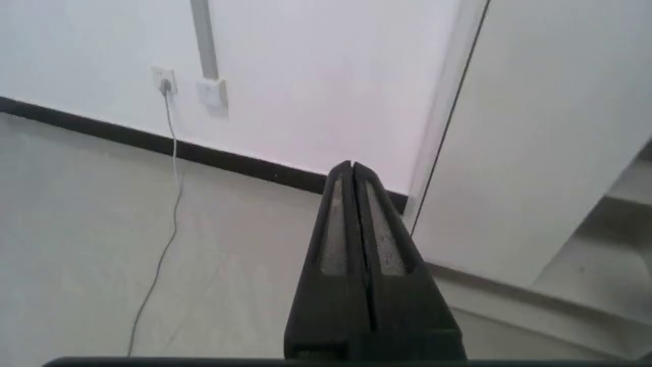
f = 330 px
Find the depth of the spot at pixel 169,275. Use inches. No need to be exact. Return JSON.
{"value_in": 30}
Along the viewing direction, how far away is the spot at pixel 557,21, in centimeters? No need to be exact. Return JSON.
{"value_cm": 37}
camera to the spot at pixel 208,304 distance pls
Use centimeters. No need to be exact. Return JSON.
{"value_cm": 72}
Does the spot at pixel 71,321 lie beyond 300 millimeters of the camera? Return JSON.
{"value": true}
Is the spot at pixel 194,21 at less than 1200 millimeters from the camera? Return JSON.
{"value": true}
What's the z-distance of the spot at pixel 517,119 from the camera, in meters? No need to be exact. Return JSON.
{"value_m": 0.44}
